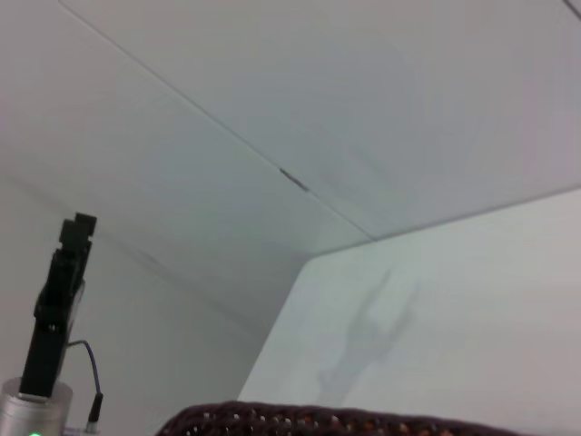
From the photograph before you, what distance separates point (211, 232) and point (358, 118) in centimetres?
46.9

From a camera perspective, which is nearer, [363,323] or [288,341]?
[363,323]

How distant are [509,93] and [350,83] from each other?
0.438 ft

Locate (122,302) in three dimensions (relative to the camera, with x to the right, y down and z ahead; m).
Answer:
(-0.391, 0.185, 1.238)

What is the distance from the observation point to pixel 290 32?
0.468 metres

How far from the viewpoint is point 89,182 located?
3.175 feet

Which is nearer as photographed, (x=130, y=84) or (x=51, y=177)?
(x=130, y=84)

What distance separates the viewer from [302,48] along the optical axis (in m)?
0.478

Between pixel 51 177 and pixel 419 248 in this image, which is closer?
pixel 419 248

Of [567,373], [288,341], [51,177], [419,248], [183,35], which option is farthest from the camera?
[51,177]

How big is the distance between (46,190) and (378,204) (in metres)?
0.754

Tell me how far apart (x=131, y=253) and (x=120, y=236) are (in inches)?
2.89

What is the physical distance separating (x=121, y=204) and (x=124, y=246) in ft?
0.788

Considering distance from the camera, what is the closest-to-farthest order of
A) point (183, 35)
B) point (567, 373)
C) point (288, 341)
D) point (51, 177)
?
1. point (567, 373)
2. point (183, 35)
3. point (288, 341)
4. point (51, 177)

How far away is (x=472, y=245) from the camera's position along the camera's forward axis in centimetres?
55.4

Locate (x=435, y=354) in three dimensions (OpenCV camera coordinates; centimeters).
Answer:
(12.7, 12.4, 50.6)

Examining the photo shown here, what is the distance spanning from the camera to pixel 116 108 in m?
0.704

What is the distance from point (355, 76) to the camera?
48.1cm

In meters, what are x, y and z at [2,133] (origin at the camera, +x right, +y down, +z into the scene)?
(-0.502, -0.145, 0.947)

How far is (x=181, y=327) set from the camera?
4.231 feet

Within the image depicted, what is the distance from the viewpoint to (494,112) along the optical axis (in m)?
0.451

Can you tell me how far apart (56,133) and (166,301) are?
0.542 metres

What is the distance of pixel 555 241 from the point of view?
0.469 meters
